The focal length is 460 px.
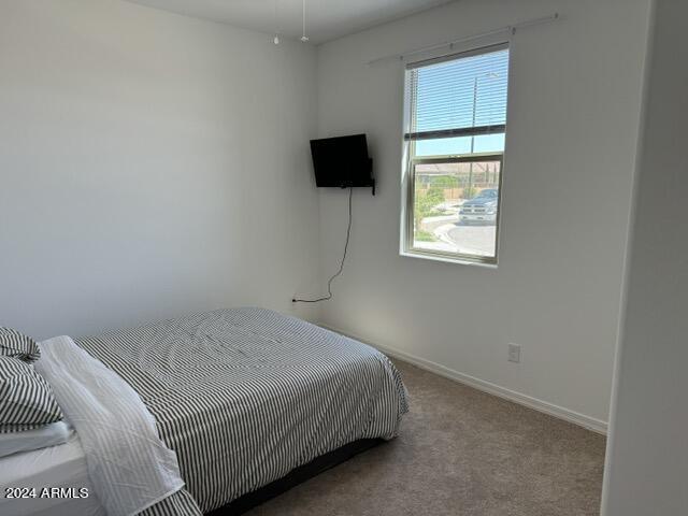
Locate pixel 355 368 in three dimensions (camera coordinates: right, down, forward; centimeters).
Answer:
(6, 56, 232)

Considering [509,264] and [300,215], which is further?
[300,215]

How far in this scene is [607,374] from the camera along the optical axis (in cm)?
262

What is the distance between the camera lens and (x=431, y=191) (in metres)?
3.46

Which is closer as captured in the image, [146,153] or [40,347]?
[40,347]

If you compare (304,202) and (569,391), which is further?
(304,202)

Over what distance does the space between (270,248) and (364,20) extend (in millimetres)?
1989

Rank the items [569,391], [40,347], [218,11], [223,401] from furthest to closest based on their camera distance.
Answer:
[218,11] > [569,391] > [40,347] > [223,401]

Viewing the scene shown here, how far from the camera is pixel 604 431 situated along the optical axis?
2.62m

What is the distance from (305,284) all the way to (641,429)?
3.69 m

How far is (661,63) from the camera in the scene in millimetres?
696

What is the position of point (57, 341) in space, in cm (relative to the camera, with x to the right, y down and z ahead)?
(-152, 44, 242)

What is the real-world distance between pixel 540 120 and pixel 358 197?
1625 millimetres

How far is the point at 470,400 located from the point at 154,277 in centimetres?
244

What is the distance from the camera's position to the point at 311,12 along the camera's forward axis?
3297 mm

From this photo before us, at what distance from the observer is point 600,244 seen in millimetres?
2559

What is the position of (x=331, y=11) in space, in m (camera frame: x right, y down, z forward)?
(-0.09, -1.77, 3.28)

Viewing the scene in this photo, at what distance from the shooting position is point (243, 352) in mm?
2441

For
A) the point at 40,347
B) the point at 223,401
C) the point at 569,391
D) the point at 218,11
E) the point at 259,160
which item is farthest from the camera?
the point at 259,160

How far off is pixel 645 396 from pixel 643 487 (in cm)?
16

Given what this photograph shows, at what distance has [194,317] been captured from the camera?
10.1ft

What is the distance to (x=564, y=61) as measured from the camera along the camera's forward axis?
8.50 feet

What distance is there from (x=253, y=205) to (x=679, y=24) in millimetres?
3481
